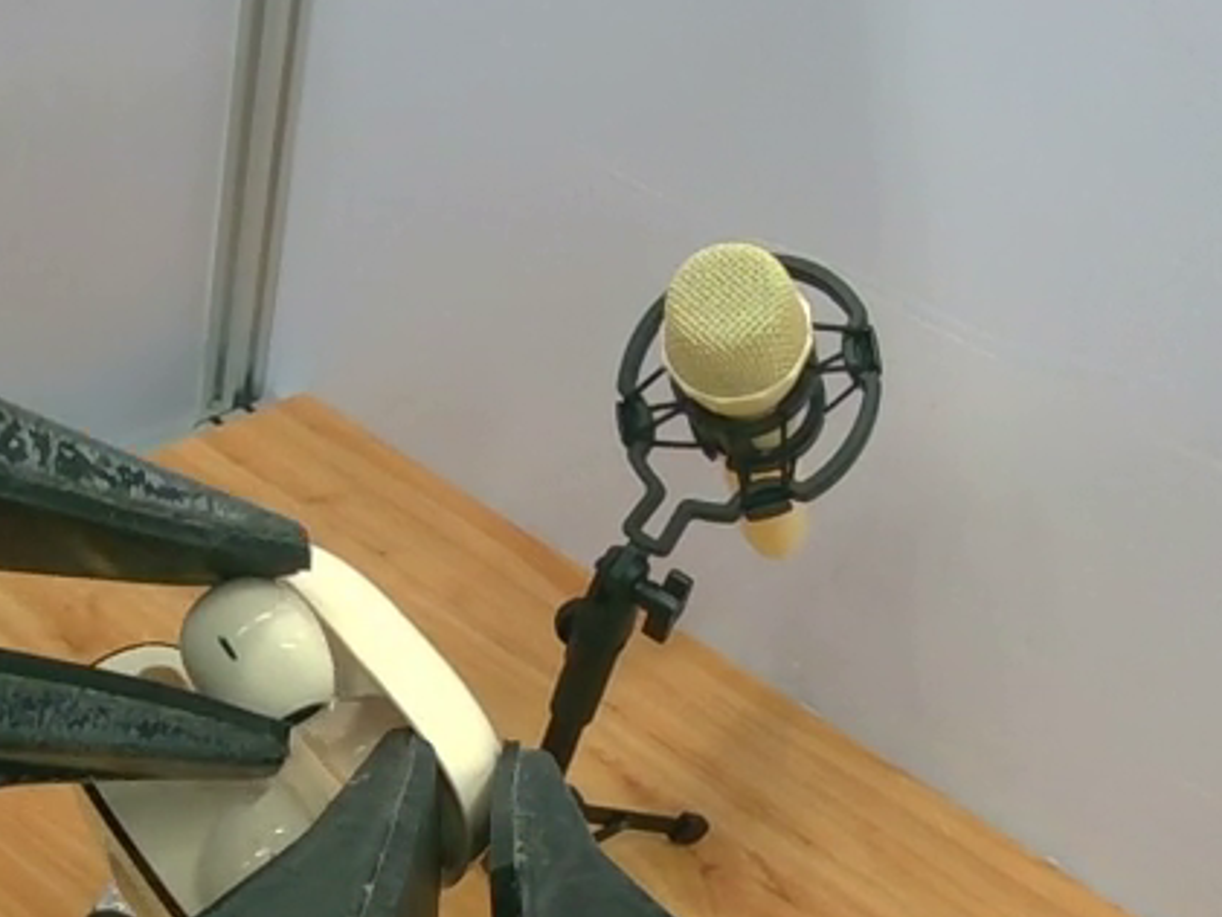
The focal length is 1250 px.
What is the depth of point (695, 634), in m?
0.76
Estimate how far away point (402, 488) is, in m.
0.80
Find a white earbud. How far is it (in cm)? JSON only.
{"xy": [253, 636], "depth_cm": 13.2}
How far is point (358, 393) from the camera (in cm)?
83.9
